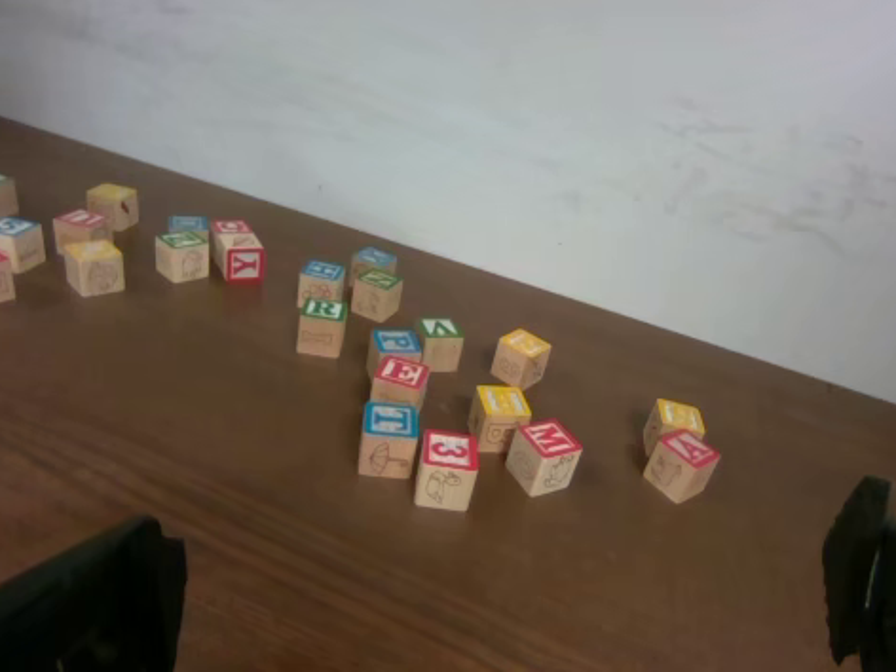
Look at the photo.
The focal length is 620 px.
Suppose the blue-faced cube at [10, 234] gets towed away from the block at [448, 469]. Which side of the blue-faced cube at [10, 234] is at the back, left or right? -> Right
Would pulling the blue-faced cube at [10, 234] toward the block at [448, 469] mean dragging it to the left in the image? -> No
For a loop over y counting down from height-1 in top-left-origin pixel coordinates, which is reached first, the block at [448, 469] or the blue-faced cube at [10, 234]? -> The block
After rotating the image 180 degrees, would the blue-faced cube at [10, 234] be shown lower than the block at [448, 469]? -> Yes
